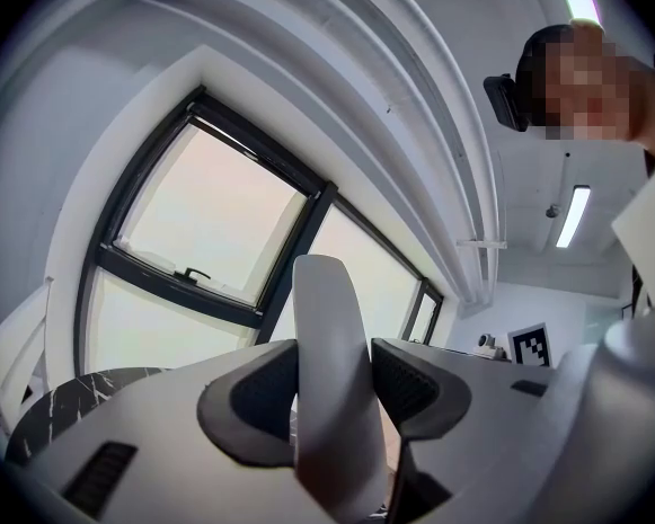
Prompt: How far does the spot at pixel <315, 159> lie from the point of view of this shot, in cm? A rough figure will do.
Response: Looks like 84cm.

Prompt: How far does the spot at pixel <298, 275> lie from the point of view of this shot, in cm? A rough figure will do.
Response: Looks like 12cm.

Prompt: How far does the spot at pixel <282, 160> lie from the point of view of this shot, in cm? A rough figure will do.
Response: Looks like 82cm.

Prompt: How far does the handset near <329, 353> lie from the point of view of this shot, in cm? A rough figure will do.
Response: Looks like 9cm.

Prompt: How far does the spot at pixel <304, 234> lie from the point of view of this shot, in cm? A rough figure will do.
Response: Looks like 92cm.

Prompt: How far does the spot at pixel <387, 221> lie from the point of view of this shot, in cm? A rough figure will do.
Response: Looks like 114cm.

